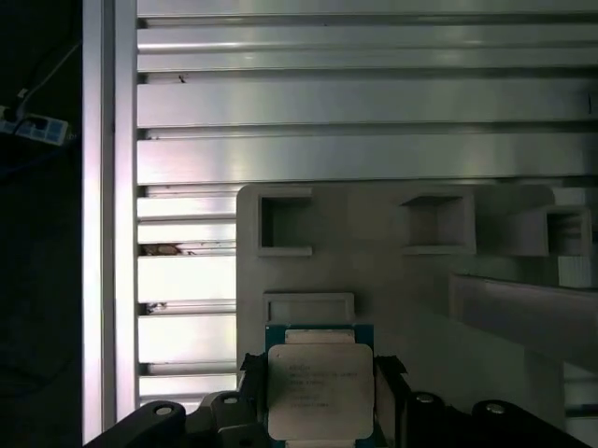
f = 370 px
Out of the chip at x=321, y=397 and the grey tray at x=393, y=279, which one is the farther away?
grey tray
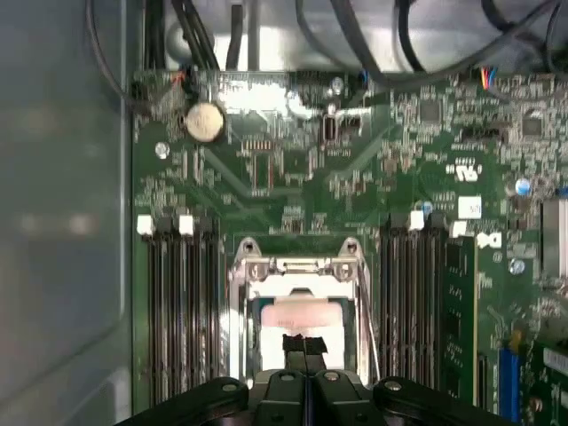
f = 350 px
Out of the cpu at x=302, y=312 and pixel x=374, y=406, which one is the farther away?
cpu at x=302, y=312
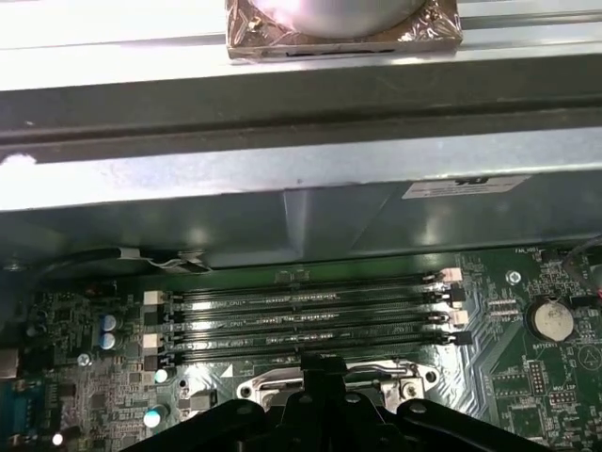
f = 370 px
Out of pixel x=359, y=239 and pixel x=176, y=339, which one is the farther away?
pixel x=176, y=339
